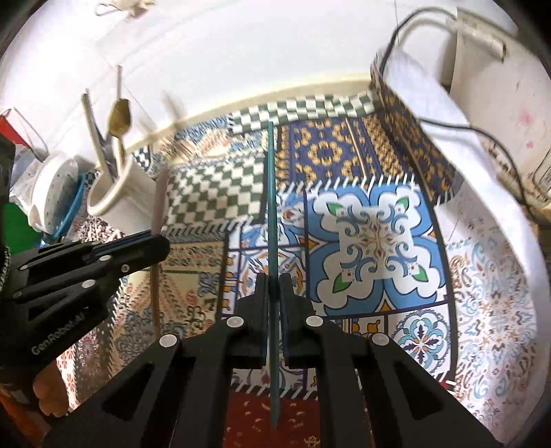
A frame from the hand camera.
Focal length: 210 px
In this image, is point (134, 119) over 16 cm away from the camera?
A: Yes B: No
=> A
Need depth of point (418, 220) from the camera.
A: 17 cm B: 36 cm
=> A
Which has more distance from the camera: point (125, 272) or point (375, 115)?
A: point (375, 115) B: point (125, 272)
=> A
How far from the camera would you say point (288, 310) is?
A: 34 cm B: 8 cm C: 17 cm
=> B
